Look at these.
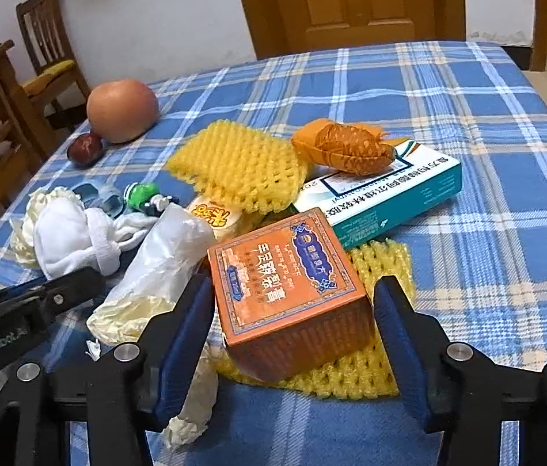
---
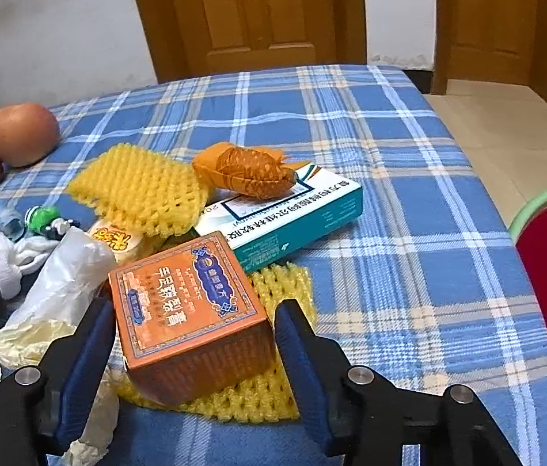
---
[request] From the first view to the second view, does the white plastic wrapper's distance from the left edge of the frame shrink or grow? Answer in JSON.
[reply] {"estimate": "shrink"}
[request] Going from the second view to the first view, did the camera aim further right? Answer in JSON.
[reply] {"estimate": "no"}
